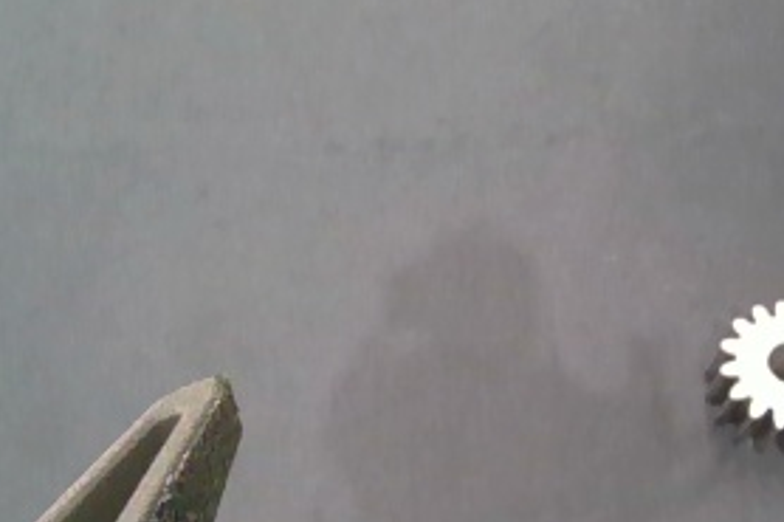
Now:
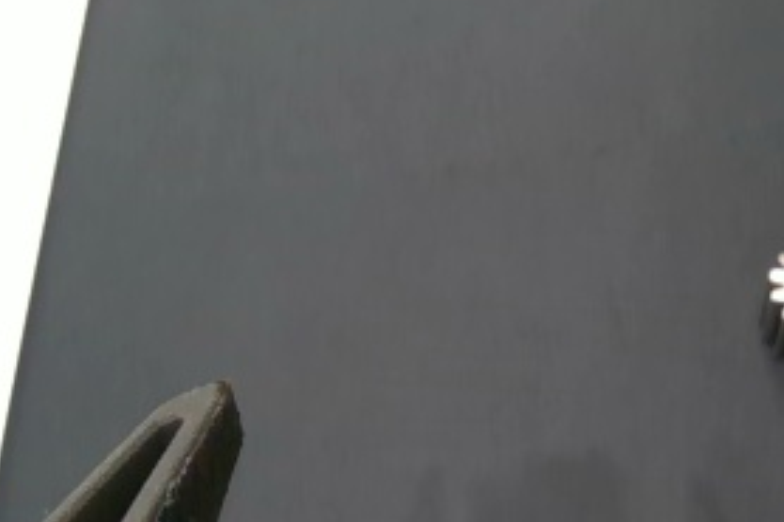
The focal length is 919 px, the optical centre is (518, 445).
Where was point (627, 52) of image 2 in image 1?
[595, 10]
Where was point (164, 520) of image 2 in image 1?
on the gripper
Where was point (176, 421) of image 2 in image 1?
on the gripper
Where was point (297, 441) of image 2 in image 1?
hidden
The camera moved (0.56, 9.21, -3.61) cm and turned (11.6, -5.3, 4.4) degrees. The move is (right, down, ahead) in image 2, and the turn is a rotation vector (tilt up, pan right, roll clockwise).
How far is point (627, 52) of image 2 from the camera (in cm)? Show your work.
Match in image 1: (595, 10)
Lens distortion: small
With the camera's turn undone = (595, 10) rotated by (-11.6, 5.3, -4.4) degrees = (648, 210)
Parallax in y = 210 - 52 = 158 px
Pixels from centre = 210 - 445 = -235 px
Depth = (focal length * move down - pixels from centre * move ahead) / parallax = (919 * 9.21 - (-235) * (-3.61)) / 158 = (8463.99 - 848.35) / 158 = 7615.64 / 158 = 48.2 cm
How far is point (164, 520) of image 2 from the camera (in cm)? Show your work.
Match in image 1: it moves with the camera, so can't triangulate
Depth ≈ 9.7 cm
